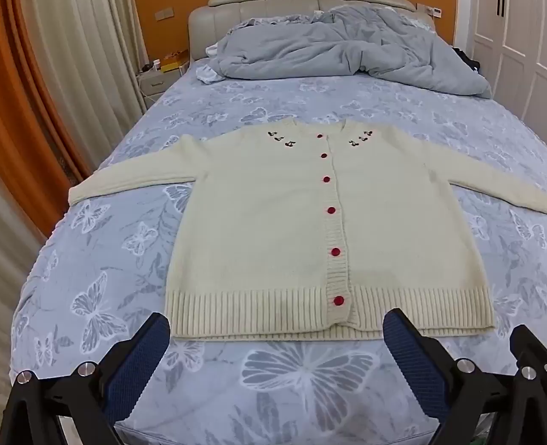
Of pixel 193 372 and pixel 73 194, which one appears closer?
pixel 193 372

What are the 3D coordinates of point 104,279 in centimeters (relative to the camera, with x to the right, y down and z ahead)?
(-28.1, 9.1, 36.3)

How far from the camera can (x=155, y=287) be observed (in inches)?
13.85

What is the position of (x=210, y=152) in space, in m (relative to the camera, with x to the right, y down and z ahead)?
(-0.143, -0.160, 0.574)

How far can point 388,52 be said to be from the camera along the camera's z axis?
37.84 inches

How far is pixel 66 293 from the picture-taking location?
1.140 feet

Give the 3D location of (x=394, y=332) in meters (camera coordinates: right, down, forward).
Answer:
(0.054, 0.048, 0.100)

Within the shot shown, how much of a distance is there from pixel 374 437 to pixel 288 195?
383 mm

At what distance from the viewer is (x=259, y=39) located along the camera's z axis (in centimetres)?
110.7

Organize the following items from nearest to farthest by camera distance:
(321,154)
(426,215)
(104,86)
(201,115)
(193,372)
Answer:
(193,372), (426,215), (321,154), (201,115), (104,86)

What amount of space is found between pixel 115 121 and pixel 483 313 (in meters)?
1.910

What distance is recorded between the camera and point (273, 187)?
1.533ft

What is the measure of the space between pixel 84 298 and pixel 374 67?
124.9 cm

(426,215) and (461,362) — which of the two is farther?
(426,215)

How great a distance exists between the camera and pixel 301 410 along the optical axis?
232 mm

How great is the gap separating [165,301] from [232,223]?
161 millimetres

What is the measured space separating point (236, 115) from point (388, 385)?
74.6 cm

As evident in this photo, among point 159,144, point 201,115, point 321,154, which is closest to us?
point 321,154

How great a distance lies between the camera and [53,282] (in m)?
0.364

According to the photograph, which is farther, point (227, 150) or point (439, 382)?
point (227, 150)

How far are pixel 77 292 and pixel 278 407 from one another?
14.62 inches

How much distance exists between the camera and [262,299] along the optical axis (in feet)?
1.058

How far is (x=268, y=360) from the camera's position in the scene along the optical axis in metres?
0.275
